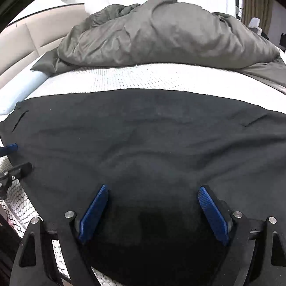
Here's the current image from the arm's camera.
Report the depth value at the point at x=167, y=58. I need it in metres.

Looks like 0.402 m.

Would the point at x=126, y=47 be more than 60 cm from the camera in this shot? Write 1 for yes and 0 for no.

0

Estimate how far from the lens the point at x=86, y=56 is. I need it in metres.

0.474 m or so.

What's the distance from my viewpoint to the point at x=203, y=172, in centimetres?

It's roughly 14.6 cm from the lens.

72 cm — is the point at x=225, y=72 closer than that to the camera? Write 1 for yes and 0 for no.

1

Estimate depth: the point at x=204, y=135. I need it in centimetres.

17.8 cm, roughly.

